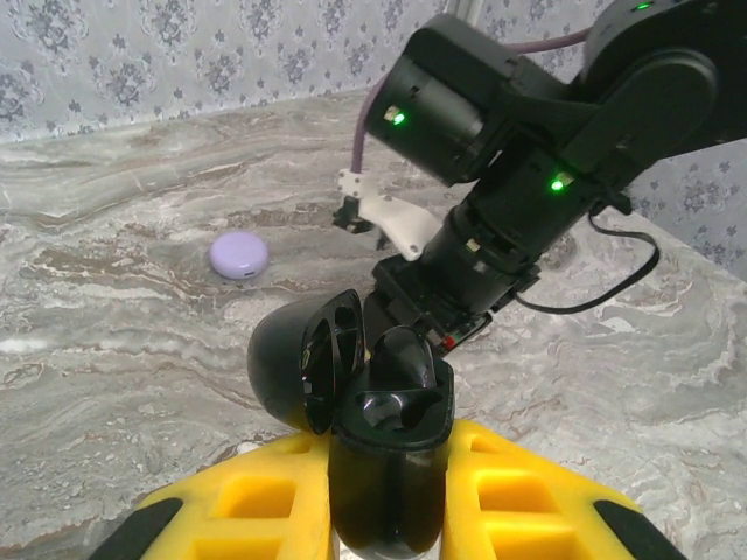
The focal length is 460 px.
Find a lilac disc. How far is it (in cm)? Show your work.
Position in the image: (239, 253)
Edges: (208, 255), (267, 255)
Size in pixels = 267 − 208 = 59 px
Real size ≈ 4.9 cm
Depth = focal length × real size / size in pixels = 460 × 4.9 / 59 = 38.2 cm
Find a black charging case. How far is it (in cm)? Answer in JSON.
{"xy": [391, 478], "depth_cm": 6.3}
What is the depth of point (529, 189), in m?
0.216
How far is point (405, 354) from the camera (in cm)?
7.9
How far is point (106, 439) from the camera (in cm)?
28.1
